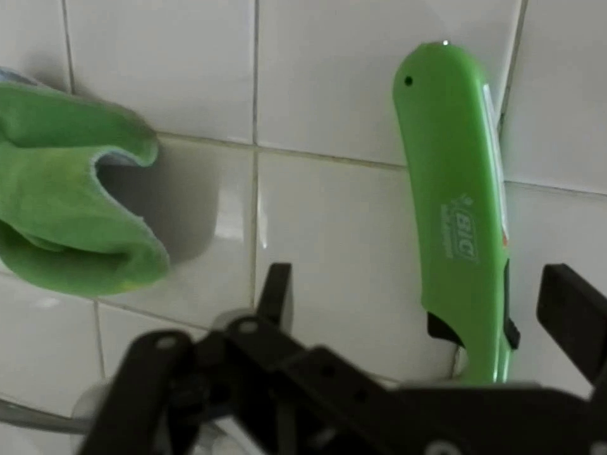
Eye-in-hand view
How far is point column 544, row 188 from me, looking through this camera?
Approximately 189 millimetres.

How far away does point column 227, row 40 sit from the point where this was shot?
Approximately 222 millimetres.

How far do you reckon the green handle at column 452, row 171 is from point column 85, row 191?
Approximately 159 millimetres.

What depth would a depth sensor at the camera report for the green handle at column 452, row 171?
Approximately 175 millimetres.

